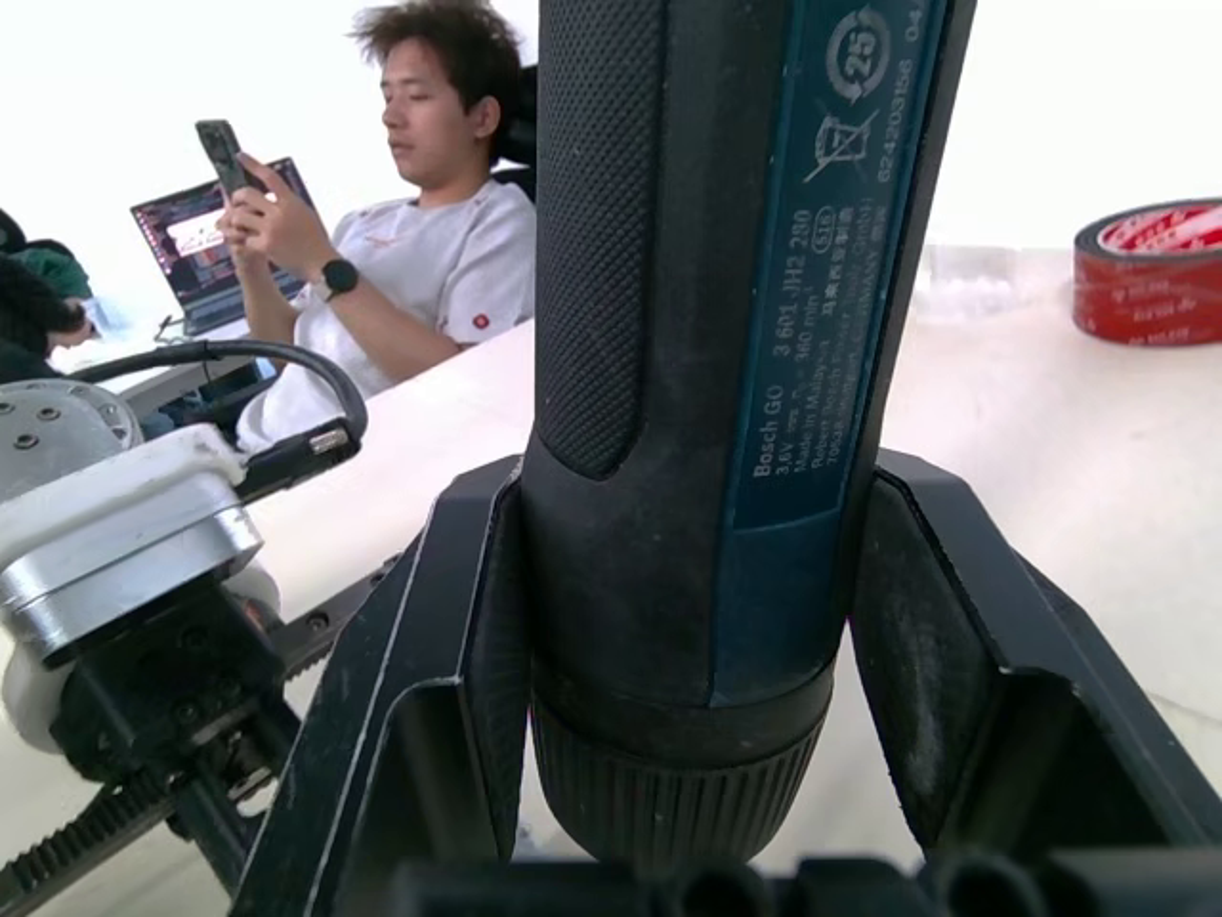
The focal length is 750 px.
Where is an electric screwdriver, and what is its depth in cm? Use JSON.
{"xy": [697, 463], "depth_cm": 6.6}
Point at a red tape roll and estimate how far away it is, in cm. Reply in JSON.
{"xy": [1148, 262], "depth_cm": 41.4}
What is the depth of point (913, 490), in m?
0.073
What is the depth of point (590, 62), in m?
0.059
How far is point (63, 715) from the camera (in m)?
0.153
